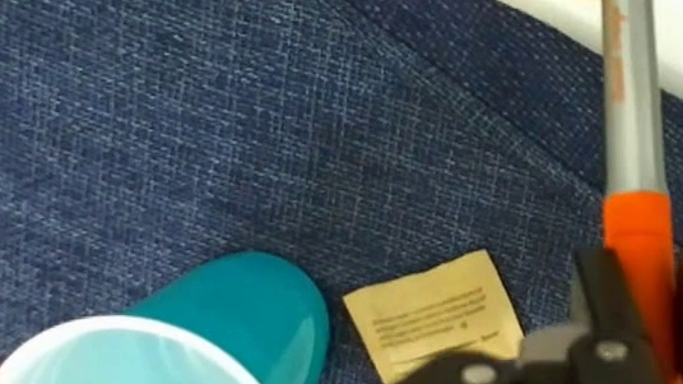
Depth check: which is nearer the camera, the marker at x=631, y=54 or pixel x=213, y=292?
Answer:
Closer: the marker at x=631, y=54
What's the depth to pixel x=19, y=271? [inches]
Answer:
Pixel x=19, y=271 sits about 16.4 in away.
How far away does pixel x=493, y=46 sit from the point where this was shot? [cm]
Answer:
Somewhere near 34.7 cm.
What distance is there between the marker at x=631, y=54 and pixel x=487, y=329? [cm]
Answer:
I get 21.2 cm.
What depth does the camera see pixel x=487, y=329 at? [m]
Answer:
Pixel x=487, y=329 sits about 0.381 m away.
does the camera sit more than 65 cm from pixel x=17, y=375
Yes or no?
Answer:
no
